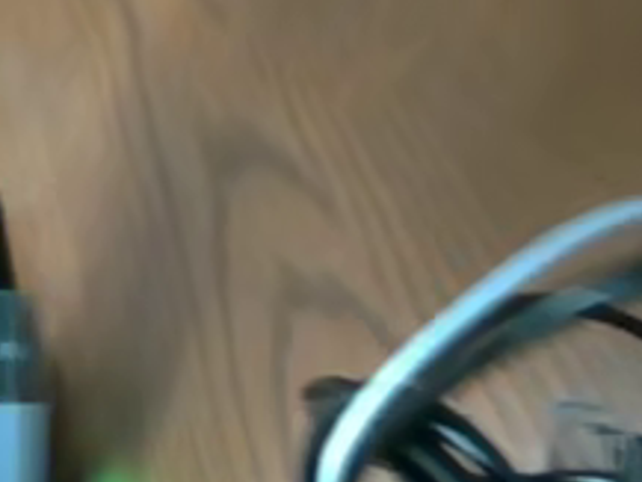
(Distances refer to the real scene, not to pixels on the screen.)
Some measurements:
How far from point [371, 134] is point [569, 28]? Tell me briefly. The distance from point [569, 28] to point [371, 134] is 0.087 m.
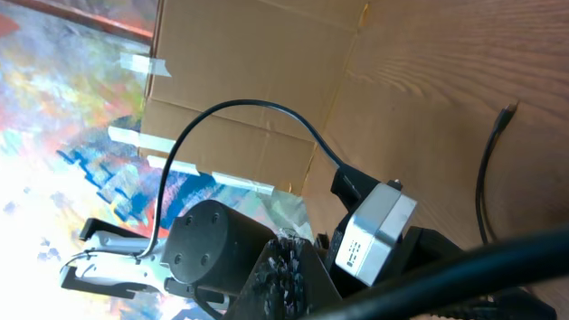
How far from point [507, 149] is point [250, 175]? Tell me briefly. The distance from point [250, 175] to point [507, 149] is 0.877 m.
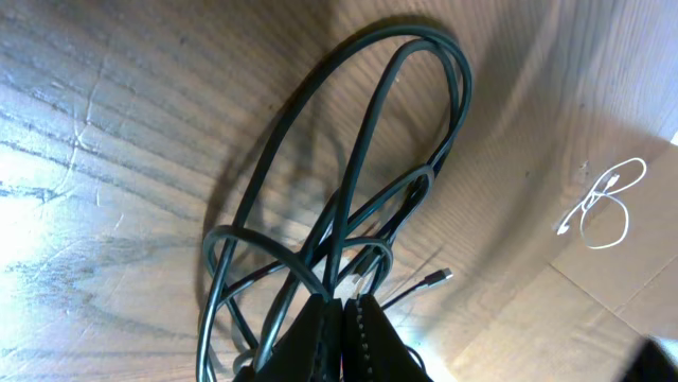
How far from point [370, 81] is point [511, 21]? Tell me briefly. The distance from point [511, 21] to point [370, 81] is 0.093 m.
